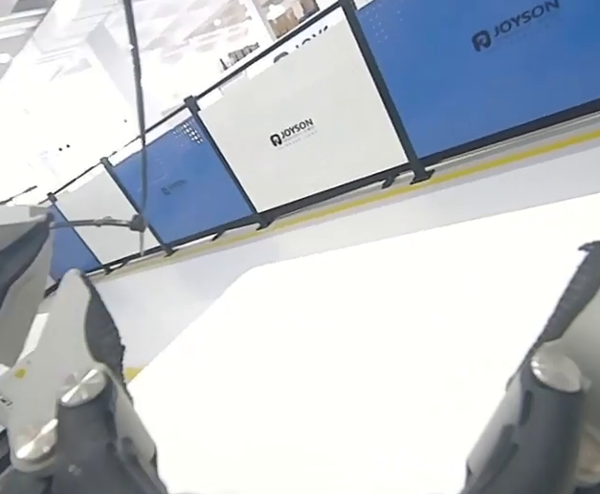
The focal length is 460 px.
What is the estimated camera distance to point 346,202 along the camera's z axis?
2781 millimetres

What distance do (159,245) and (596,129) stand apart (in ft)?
11.03

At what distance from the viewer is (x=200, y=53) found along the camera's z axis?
7.76 meters

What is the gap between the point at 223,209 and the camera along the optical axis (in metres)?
3.42

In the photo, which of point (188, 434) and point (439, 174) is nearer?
point (188, 434)

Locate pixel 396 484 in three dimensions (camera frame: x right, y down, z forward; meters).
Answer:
(0.063, 0.148, 0.259)

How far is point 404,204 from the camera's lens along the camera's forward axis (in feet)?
7.63

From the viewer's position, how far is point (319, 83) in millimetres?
2561

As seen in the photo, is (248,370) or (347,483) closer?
(347,483)

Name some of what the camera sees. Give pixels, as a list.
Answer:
- thin black plastic zip tie [133, 48]

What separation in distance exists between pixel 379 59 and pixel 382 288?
2177mm

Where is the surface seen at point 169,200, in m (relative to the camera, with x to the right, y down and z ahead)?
(-1.016, -0.382, 3.608)

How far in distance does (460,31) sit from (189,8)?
22.692ft

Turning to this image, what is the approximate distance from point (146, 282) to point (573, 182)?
3.03 m

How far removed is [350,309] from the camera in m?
0.46

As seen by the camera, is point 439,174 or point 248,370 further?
point 439,174

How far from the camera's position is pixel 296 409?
1.208ft

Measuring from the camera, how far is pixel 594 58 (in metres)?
1.89
